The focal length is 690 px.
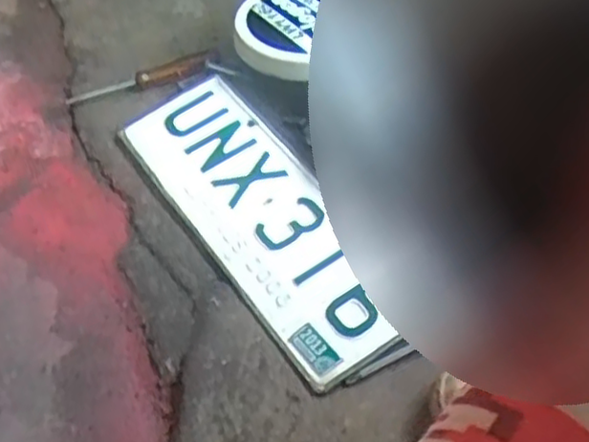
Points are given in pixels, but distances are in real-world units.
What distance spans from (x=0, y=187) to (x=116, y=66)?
8.41 inches

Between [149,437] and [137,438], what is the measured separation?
1.0cm

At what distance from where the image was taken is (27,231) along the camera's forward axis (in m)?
0.711

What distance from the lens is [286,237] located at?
678mm

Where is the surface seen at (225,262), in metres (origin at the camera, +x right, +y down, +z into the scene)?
(-0.067, 0.040, 0.662)

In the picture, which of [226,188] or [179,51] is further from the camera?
[179,51]

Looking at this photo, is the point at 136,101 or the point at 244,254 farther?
the point at 136,101

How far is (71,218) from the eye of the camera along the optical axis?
71.9 cm

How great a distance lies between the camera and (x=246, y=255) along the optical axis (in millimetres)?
663

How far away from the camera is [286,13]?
789 millimetres

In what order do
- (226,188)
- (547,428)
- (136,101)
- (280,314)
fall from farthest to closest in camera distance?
1. (136,101)
2. (226,188)
3. (280,314)
4. (547,428)

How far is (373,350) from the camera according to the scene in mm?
595

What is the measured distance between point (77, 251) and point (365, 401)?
323 mm

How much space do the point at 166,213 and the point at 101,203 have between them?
0.085 meters

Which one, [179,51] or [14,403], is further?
[179,51]

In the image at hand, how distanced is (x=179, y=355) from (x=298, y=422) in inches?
4.88

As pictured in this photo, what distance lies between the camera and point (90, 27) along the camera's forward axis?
0.874m

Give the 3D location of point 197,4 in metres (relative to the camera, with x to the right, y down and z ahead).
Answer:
(-0.129, -0.289, 0.913)

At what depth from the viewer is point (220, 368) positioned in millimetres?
594

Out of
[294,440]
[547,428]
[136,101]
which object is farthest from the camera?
[136,101]

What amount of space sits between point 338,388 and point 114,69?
49.6cm

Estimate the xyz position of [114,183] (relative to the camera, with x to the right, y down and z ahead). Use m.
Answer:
(-0.194, -0.041, 0.735)

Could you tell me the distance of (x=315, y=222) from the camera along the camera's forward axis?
0.682m
